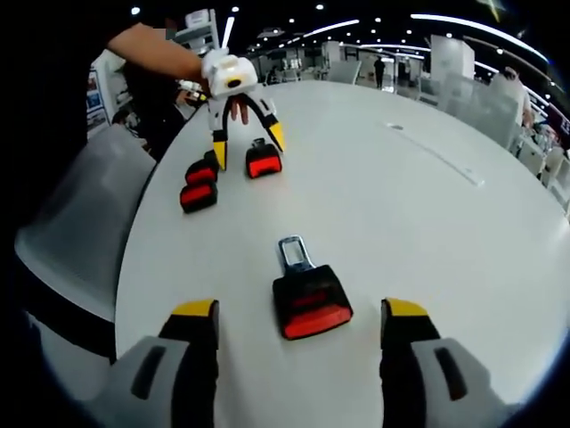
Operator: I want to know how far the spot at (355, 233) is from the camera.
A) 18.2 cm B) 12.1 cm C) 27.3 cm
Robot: A
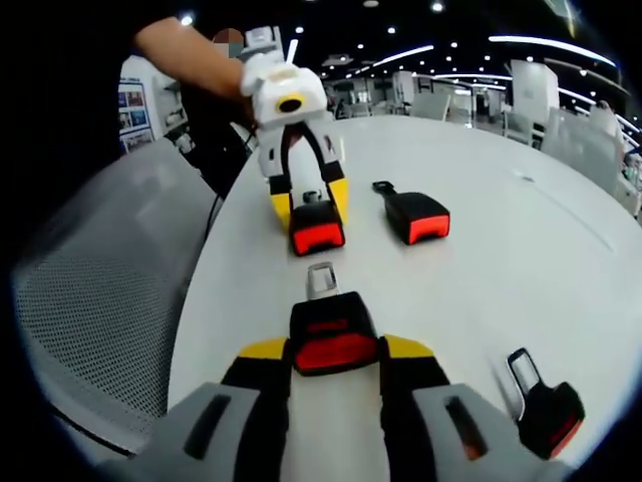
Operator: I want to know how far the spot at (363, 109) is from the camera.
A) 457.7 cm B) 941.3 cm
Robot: A
